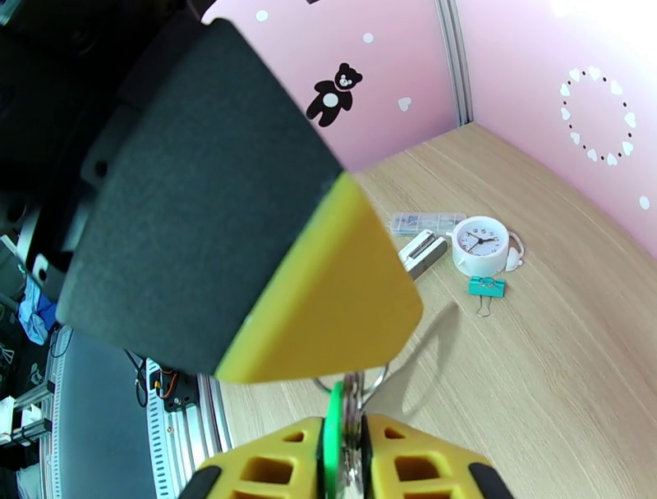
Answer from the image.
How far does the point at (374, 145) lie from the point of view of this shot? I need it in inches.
30.8 inches
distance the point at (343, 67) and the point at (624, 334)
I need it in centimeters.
70.5 centimeters
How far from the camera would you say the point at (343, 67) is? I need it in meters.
0.644 meters
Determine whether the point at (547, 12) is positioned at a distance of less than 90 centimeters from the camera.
yes
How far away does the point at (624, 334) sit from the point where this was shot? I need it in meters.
0.331 meters
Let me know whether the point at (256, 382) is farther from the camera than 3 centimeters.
yes
